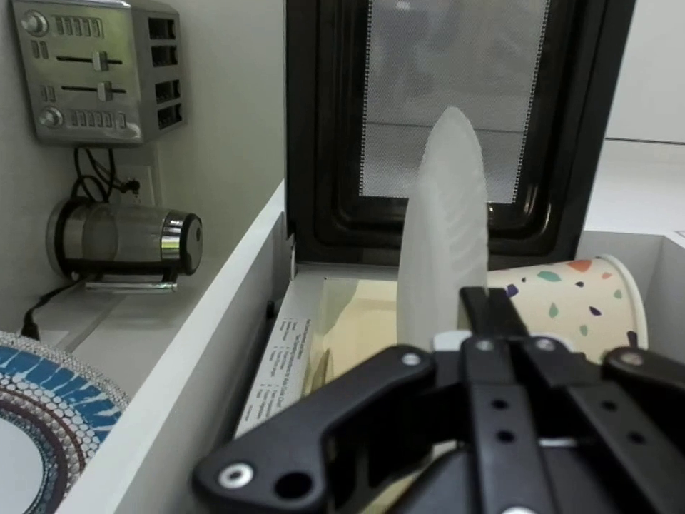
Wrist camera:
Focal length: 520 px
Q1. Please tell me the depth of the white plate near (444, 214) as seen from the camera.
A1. 19.1cm

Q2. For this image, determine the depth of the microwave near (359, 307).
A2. 49.0cm

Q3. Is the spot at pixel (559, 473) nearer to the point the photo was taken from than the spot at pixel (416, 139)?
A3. Yes

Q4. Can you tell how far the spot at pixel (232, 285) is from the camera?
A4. 34.7cm

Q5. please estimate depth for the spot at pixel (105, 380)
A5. 74.8cm

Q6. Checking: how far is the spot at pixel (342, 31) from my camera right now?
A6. 40.3cm

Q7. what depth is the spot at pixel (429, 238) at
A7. 19.3cm

